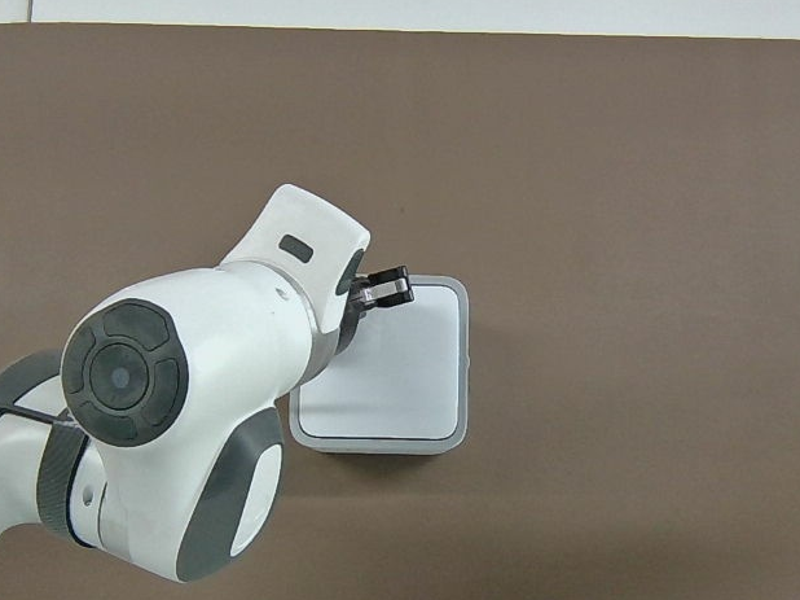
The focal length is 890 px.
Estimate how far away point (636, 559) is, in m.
0.859
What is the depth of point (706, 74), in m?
0.927
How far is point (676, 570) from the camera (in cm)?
86.0
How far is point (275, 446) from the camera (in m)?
0.514
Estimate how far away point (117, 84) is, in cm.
92.2
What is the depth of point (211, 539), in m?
0.489
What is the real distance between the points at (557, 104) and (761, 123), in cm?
21.4
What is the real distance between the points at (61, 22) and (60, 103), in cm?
8.6
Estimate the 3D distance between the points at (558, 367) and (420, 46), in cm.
36.6
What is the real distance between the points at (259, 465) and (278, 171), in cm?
48.0
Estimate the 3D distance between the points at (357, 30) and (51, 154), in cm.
34.0
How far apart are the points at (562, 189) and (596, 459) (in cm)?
27.5
